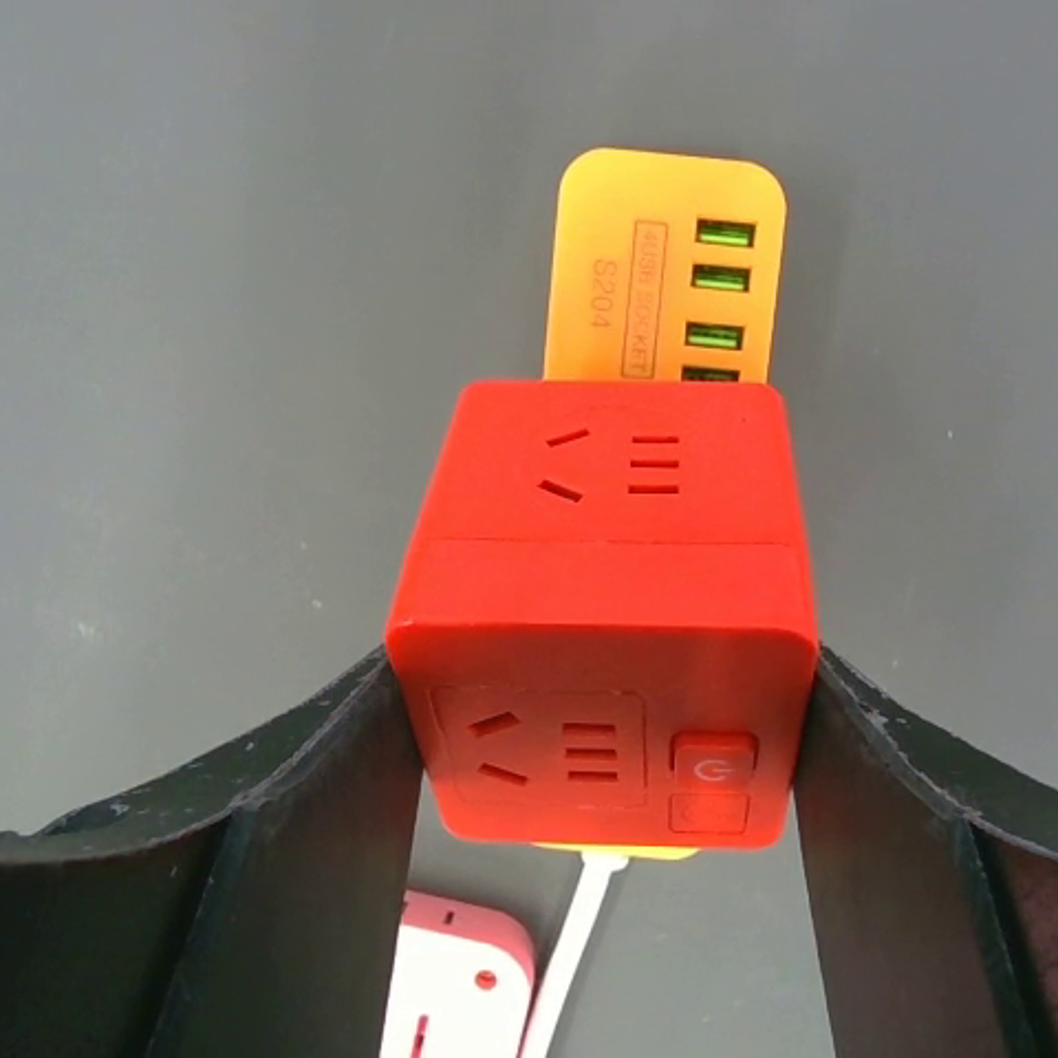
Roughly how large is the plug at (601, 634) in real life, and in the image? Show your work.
Physical span ≈ 7.8 cm
Endpoints: (599, 844), (604, 383)
Apparent span = √((604 − 599)² + (844 − 383)²) = 461 px
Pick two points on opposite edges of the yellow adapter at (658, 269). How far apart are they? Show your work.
Physical span ≈ 4.7 cm
Endpoints: (554, 261), (776, 279)
Apparent span = √((776 − 554)² + (279 − 261)²) = 223 px
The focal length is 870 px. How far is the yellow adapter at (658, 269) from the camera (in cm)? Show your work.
Depth = focal length × physical span ÷ apparent span = 870 × 4.7 ÷ 223 = 18.3 cm
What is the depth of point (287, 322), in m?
0.21
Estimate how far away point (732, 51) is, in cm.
20.5
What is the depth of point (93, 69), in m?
0.20
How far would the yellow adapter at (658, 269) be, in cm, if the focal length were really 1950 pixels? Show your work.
Depth = focal length × physical span ÷ apparent span = 1950 × 4.7 ÷ 223 = 41.1 cm
